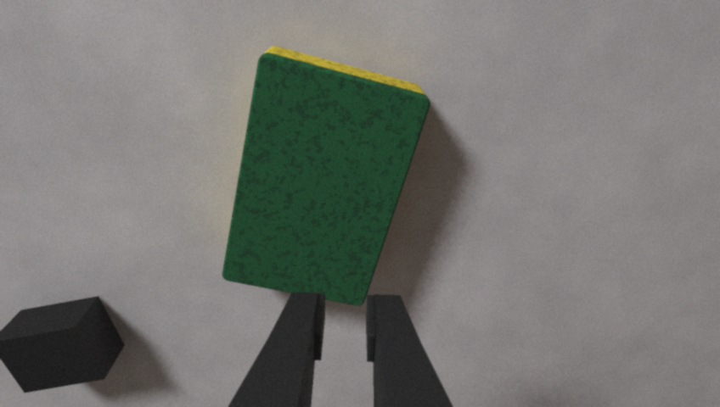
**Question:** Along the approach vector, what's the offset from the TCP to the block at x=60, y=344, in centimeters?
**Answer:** 7.6 centimeters.

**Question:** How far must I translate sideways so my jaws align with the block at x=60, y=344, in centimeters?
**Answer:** 14.3 centimeters left.

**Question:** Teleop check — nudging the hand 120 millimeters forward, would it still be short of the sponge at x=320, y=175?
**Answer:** No.

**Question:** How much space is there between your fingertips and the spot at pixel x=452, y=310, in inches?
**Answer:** 5.9 inches.

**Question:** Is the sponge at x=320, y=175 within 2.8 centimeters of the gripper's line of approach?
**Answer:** Yes.

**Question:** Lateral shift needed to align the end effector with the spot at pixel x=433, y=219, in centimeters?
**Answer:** 4.1 centimeters right.

